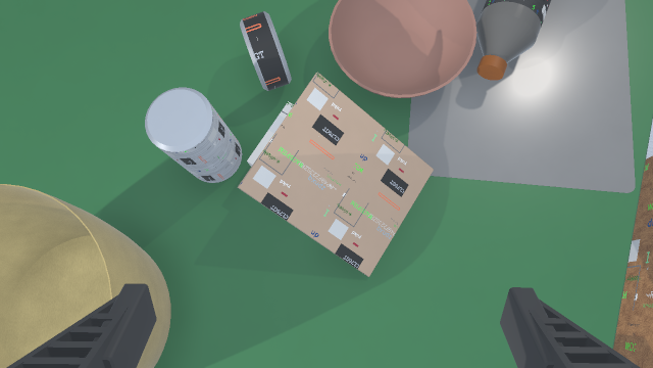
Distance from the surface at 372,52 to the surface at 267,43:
14 cm
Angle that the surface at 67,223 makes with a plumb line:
10 deg
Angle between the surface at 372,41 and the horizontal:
5 deg
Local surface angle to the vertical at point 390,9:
49 deg
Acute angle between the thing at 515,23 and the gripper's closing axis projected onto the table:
67 deg
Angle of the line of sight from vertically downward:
15 deg
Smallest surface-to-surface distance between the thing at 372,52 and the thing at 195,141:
14 cm
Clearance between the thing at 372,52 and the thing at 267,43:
5 cm
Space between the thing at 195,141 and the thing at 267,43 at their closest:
6 cm
